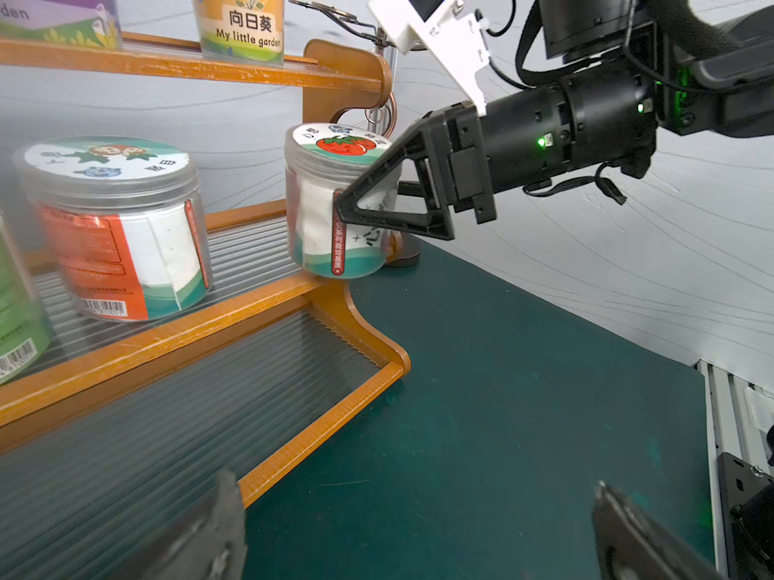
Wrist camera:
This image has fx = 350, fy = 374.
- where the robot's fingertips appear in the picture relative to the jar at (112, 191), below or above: below
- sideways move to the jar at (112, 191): 16.1cm to the left
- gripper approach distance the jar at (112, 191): 12.8cm
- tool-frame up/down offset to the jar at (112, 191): 5.4cm up
